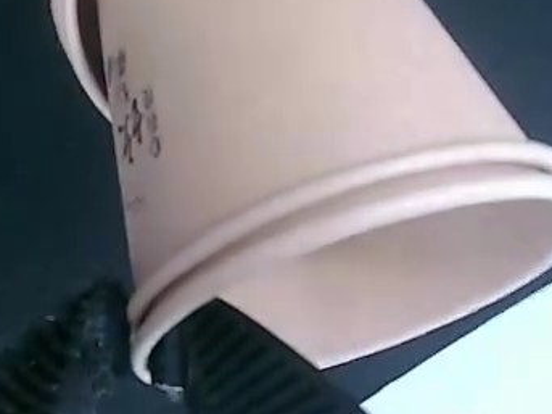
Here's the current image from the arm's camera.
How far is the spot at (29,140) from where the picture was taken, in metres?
0.27 metres
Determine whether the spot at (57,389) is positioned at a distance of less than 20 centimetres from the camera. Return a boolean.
true
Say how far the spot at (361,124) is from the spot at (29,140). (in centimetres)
19 centimetres
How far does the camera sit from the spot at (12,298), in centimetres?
32 centimetres
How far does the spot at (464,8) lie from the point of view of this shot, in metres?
0.28 metres
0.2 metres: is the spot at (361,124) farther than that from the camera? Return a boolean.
false
